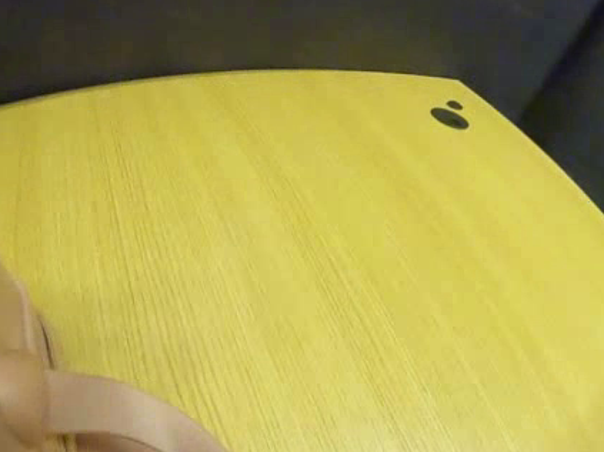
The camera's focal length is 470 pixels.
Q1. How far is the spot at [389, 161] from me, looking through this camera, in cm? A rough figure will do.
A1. 43cm.

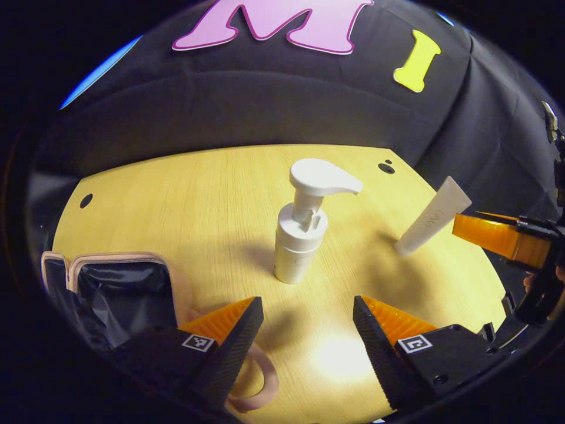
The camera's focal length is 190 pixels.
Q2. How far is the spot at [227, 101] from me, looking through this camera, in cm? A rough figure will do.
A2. 32cm.

